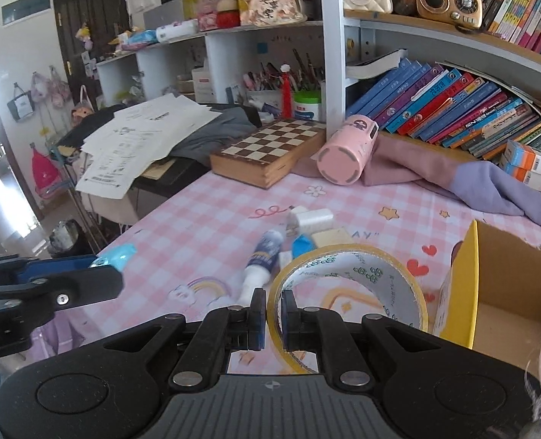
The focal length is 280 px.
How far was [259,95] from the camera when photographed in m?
0.84

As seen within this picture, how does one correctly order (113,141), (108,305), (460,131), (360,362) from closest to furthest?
(360,362) → (108,305) → (460,131) → (113,141)

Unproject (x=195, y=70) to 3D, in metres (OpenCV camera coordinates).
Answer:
(-0.264, -0.528, 0.885)

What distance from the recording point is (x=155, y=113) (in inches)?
30.87

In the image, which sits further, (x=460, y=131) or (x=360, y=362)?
(x=460, y=131)

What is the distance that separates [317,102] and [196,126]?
312 mm

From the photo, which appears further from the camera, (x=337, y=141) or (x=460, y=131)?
(x=460, y=131)

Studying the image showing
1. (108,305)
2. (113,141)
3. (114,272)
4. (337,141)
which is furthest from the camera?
(113,141)

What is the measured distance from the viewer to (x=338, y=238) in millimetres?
376

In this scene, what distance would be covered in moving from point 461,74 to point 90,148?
984mm

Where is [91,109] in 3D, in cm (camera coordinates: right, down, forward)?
(-139.2, -86.7, 178.0)

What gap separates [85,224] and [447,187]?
4.253 feet

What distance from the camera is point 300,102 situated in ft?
2.32

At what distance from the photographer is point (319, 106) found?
69.7 centimetres

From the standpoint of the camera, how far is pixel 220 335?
0.08 meters

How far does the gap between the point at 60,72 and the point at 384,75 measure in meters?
2.52

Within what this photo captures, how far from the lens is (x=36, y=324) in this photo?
0.273 feet

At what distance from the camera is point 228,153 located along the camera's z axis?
57.1cm

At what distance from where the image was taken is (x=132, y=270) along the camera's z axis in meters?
0.39

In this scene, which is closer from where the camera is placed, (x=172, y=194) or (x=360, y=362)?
(x=360, y=362)

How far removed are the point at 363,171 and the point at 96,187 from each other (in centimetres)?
63.0

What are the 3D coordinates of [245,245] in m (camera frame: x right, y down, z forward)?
(-0.037, 0.038, 0.423)

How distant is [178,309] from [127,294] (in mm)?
89
